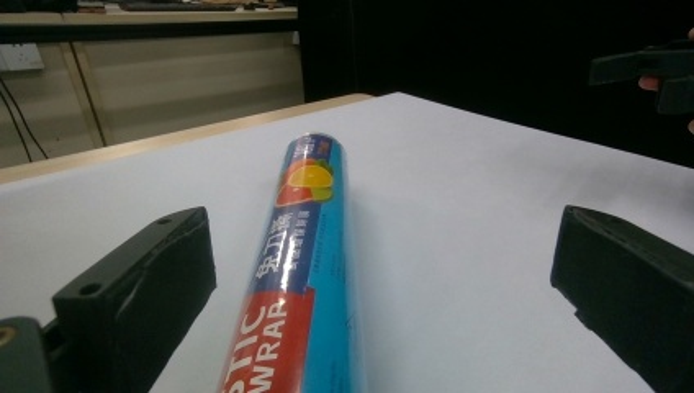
Question: What's the camera's distance to the point at [243, 20], in meters? Return JSON.
Answer: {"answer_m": 1.390}

Question: Which is closer to where the photo was taken from, the point at [337, 117] or the point at [403, 365]? Return JSON.
Answer: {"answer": "point at [403, 365]"}

Question: How far away does the point at [67, 58] sit from the point where this was shot, in meters? Return JSON.
Answer: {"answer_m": 1.161}

Question: Say whether the point at [544, 297] is located less than 0.5 m from the camera that shot this. Return JSON.
Answer: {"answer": true}

Question: Of the point at [162, 190] and the point at [333, 172], which sits deeper in the scene? Return JSON.
Answer: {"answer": "point at [162, 190]"}

